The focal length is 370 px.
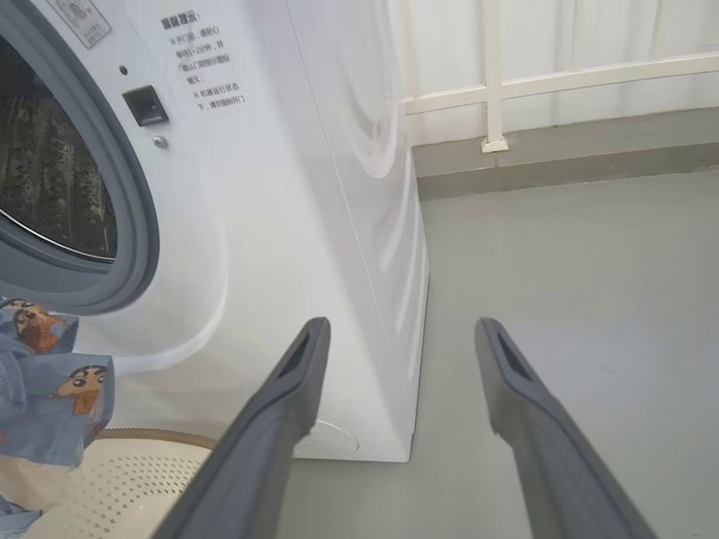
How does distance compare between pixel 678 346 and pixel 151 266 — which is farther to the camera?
pixel 678 346

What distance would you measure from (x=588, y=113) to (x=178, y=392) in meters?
1.163

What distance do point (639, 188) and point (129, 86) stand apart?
0.973m

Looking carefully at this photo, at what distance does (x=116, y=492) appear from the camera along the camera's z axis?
510 millimetres

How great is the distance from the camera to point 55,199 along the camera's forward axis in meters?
0.571

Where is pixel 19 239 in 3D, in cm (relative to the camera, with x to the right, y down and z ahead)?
(-38.8, -3.4, 43.5)

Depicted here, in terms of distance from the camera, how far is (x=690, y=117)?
2.883 ft

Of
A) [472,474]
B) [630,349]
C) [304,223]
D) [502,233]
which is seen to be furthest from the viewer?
[502,233]

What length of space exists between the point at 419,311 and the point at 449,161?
581mm

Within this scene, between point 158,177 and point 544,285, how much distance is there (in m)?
0.613

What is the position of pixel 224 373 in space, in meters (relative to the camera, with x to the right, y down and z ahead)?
(-0.138, 0.107, 0.388)

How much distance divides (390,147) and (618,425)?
0.447 m

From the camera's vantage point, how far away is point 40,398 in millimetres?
276

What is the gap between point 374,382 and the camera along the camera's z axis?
353 mm

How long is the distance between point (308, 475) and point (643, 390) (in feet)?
1.501

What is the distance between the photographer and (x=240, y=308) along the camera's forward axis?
12.47 inches

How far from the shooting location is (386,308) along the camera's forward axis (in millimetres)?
389

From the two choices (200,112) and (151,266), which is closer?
(200,112)

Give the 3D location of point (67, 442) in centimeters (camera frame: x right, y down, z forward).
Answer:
(-21.8, 13.0, 28.3)

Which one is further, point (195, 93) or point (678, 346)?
point (678, 346)

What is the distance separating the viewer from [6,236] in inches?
17.00

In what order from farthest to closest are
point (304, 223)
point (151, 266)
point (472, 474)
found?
point (472, 474) → point (151, 266) → point (304, 223)

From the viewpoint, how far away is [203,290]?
1.102ft
